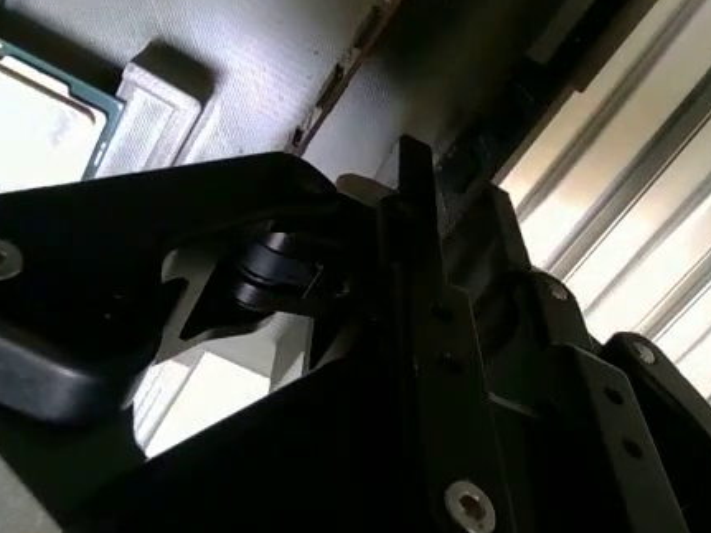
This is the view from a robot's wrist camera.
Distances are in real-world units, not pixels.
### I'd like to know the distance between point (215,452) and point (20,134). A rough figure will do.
11 cm

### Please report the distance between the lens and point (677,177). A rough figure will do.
17 cm

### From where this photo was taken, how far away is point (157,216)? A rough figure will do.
9 cm

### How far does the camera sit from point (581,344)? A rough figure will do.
10 cm

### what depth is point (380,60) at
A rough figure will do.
15 cm

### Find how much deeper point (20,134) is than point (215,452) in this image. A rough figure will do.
8 cm

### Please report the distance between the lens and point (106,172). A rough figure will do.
15 cm

